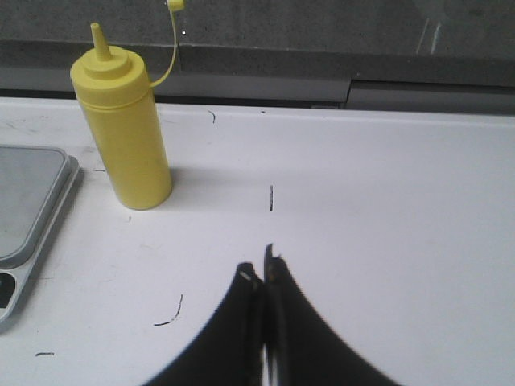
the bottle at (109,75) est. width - 5.8cm
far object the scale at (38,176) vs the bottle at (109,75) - The scale
